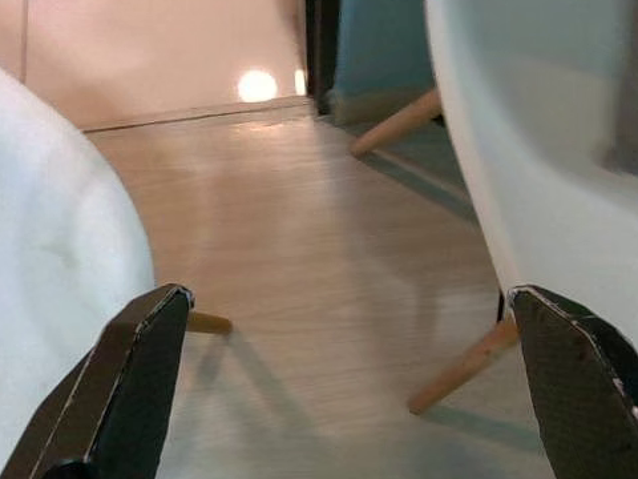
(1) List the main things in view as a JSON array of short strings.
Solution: ["dark gripper fingers", "white curved surface on the left", "white curved surface on the right", "wooden legs", "wood-look floor", "pale shiny surface at the back", "blue-green surface at the back"]
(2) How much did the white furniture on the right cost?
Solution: Can't tell from the photo.
(3) Depth reading at the spot at pixel (214,193), in inches?
Solution: The depth of the spot at pixel (214,193) is 33.1 in.
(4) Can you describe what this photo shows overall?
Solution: The view looks down at an indoor floor from between two dark gripper fingers. Smooth white curved surfaces that look like furniture stand on the left and right, with wooden legs below them. A pale shiny surface at the back catches a bright reflection of light.
